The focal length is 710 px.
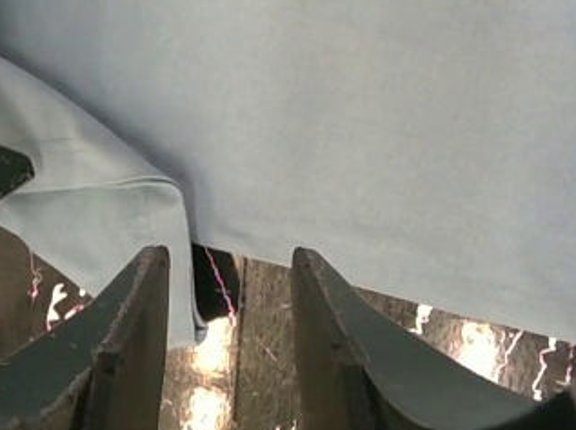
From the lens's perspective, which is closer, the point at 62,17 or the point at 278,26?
the point at 278,26

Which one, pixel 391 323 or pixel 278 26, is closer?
pixel 391 323

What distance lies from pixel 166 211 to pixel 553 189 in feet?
0.562

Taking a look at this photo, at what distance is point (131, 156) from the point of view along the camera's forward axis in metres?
0.335

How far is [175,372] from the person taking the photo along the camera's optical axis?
1.199 feet

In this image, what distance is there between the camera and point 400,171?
0.323 metres

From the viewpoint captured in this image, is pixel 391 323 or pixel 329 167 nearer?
pixel 391 323

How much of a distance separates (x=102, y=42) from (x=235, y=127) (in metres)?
0.082

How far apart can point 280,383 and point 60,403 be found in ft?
0.946

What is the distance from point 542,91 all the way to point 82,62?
218mm

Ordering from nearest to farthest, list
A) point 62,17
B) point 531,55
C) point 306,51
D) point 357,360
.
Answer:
1. point 357,360
2. point 531,55
3. point 306,51
4. point 62,17

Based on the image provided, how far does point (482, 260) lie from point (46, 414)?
275mm

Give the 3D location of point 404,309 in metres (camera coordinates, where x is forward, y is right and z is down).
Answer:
(0.333, 0.053, 0.043)

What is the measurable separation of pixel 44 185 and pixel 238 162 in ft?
0.333

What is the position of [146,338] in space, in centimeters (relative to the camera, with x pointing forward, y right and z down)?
(11.2, -2.2, 1.9)

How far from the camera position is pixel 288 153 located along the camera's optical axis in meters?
0.334

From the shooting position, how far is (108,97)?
13.86 inches

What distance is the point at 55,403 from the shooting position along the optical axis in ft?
0.236

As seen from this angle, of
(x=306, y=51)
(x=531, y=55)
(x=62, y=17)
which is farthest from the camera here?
(x=62, y=17)

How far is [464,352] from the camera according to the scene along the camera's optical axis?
330 millimetres

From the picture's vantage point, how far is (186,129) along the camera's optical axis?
13.55 inches

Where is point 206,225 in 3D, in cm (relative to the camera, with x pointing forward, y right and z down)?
(34.9, -4.1, 0.5)

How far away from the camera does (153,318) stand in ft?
0.401
